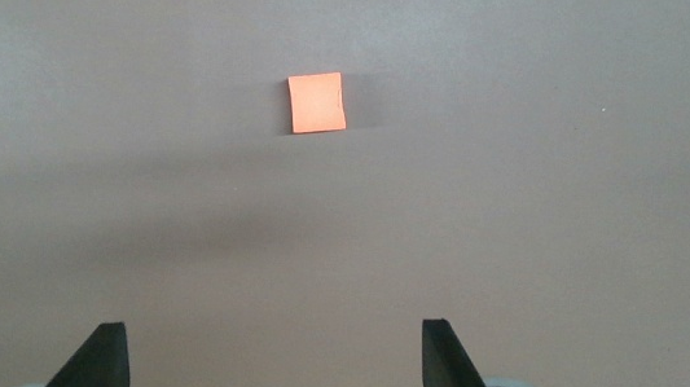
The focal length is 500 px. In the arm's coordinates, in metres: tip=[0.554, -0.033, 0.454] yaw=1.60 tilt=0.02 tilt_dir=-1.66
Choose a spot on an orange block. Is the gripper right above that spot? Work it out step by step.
Orange block: at (317, 104)
Spot straight below the gripper: (304, 152)
Error right in the image: about 0.018 m
Error up in the image: about 0.060 m
Image right, in the arm's axes = (cos(yaw), sin(yaw)) = (cos(1.60), sin(1.60)) = (-0.029, 1.000)
Image up, in the arm's axes = (-sin(yaw), cos(yaw)) = (-1.000, -0.029)
Move = error right * image right + error up * image up = 0.018 * (-0.029, 1.000) + 0.060 * (-1.000, -0.029) = (-0.061, 0.016) m
Goal = tip + move = (0.554, -0.033) + (-0.061, 0.016) = (0.493, -0.017) m
Length of the move = sqrt((-0.061)^2 + 0.016^2) = 0.063 m
Lined up (within 0.02 m)? 0.063 >= 0.02, so no
